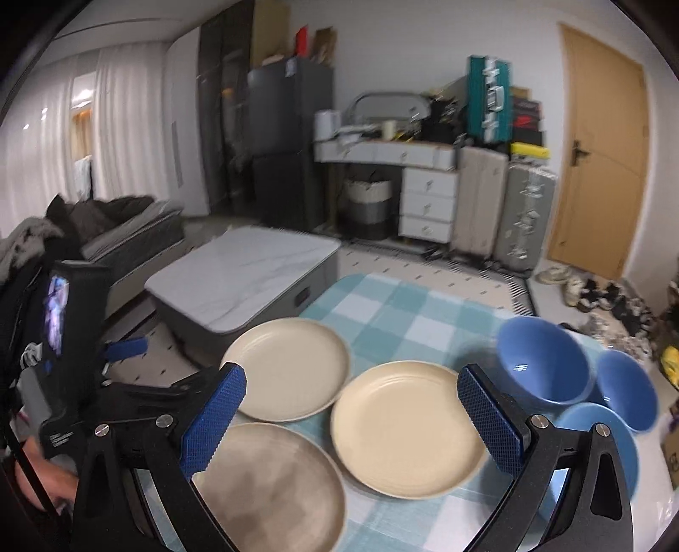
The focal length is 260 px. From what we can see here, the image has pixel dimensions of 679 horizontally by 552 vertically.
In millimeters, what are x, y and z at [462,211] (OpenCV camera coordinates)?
(704, -528, 1494)

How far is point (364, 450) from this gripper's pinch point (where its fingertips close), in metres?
0.21

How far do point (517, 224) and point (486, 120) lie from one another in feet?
2.23

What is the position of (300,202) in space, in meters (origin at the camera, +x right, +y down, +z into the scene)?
(-0.400, -0.712, 1.916)

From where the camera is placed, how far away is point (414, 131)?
1.40 m

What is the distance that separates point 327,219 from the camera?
2.16m

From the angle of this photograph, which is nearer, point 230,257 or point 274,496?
point 274,496

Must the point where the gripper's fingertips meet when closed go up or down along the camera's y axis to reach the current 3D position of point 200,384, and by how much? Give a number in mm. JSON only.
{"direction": "down", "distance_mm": 30}

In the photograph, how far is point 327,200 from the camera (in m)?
2.04

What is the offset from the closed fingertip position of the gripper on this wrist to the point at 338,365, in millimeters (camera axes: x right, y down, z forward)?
(-20, 71, 254)

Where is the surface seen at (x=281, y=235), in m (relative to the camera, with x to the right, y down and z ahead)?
(-0.304, -0.254, 1.076)

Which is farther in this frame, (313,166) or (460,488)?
(313,166)

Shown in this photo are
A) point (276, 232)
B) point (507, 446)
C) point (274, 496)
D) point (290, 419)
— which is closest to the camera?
point (507, 446)

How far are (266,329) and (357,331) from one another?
157 mm

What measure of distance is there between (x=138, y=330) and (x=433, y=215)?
1920 millimetres

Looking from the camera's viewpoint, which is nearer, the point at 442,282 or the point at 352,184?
the point at 442,282

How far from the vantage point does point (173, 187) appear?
94.45 inches

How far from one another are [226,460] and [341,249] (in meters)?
1.65

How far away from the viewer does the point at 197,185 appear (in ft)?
7.61

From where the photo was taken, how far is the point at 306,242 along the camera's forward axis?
1000 millimetres

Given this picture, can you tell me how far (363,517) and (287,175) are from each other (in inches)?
80.63

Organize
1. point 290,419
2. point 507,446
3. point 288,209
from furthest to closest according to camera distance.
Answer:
point 288,209 > point 290,419 > point 507,446

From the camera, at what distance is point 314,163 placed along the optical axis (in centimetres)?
182.7

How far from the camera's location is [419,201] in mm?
1592

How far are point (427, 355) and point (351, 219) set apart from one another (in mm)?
1625

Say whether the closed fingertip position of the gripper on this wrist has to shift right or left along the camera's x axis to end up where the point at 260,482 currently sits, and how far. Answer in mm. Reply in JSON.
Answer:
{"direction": "left", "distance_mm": 103}

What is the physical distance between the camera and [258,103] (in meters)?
1.55
